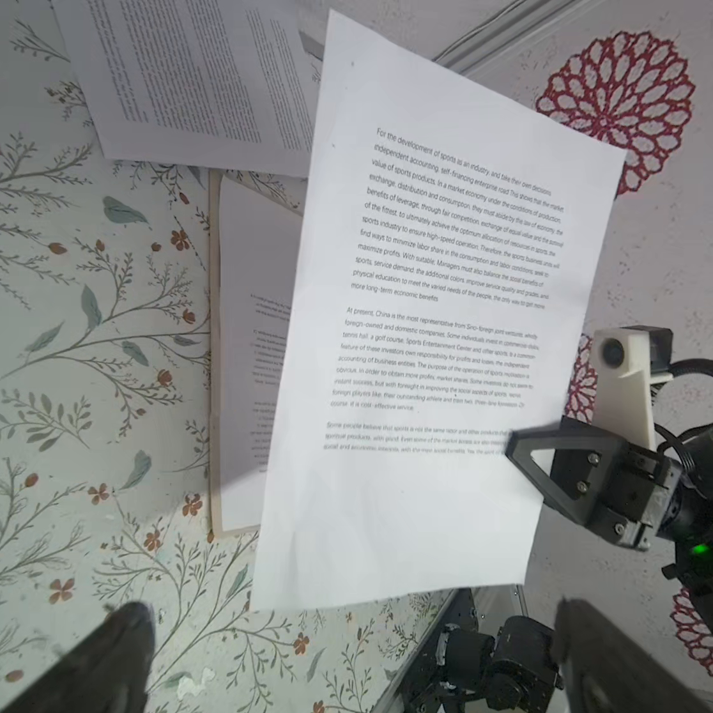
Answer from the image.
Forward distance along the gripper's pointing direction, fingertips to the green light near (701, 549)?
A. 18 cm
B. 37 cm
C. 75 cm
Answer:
A
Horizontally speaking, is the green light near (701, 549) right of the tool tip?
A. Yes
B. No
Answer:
A
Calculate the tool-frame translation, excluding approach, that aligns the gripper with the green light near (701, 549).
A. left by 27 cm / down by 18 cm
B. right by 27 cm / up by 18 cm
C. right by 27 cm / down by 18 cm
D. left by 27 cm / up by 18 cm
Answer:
C
